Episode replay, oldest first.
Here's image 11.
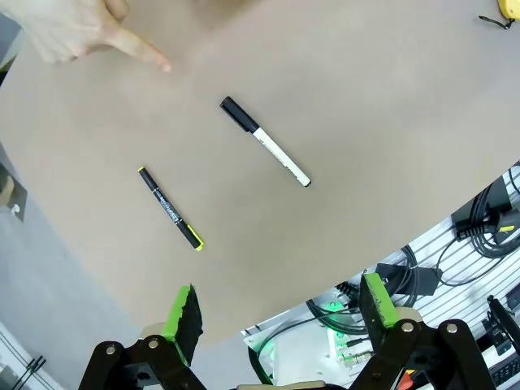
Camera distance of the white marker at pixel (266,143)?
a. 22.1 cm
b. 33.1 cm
b

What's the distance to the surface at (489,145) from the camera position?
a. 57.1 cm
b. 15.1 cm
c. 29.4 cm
c

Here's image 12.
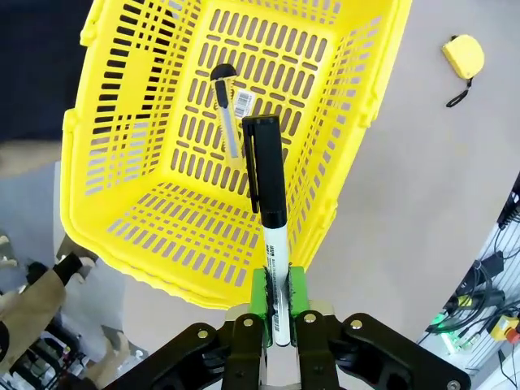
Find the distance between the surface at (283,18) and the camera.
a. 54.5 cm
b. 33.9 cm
b

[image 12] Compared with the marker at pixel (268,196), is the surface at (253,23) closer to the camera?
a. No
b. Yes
a

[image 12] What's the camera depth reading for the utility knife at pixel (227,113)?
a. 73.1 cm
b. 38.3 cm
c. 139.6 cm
b

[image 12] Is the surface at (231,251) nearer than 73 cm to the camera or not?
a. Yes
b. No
a

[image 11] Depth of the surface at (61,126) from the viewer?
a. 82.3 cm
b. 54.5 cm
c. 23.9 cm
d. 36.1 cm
d

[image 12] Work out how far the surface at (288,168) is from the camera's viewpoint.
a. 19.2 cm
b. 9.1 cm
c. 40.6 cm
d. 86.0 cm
c

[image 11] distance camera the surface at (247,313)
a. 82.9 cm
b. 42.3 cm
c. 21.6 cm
b

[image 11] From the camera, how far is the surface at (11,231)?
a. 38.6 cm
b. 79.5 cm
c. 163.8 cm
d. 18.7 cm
c

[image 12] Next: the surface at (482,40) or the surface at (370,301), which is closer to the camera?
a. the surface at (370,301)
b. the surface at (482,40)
b

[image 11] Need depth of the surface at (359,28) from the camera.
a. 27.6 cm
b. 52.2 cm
a

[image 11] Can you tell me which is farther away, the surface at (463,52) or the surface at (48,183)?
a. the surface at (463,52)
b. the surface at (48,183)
b

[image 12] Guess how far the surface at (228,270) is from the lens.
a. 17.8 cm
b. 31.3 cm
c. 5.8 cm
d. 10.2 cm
b

